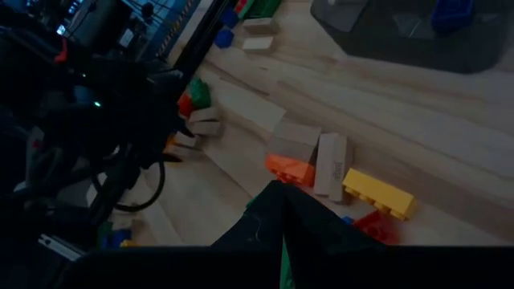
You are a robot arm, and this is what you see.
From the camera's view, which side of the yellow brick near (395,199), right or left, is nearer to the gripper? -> left
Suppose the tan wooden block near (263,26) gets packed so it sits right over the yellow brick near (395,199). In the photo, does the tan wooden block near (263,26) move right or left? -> right
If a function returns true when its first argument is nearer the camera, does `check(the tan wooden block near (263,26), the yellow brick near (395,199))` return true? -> no
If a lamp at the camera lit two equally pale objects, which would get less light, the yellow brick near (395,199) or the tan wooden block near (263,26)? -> the tan wooden block
